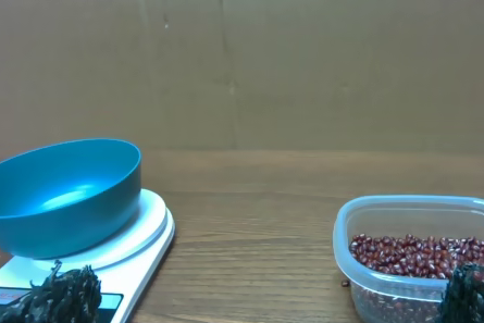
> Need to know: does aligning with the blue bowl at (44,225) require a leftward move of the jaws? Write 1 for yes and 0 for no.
1
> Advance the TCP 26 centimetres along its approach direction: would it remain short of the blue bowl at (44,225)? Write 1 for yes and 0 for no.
0
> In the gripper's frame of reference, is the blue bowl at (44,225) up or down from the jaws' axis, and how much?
Down by 10.5 centimetres.
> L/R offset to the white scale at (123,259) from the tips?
Left by 15.0 centimetres.
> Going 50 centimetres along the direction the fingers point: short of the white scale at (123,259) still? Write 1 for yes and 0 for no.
0
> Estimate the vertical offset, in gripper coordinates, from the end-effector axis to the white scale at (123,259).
Down by 16.3 centimetres.
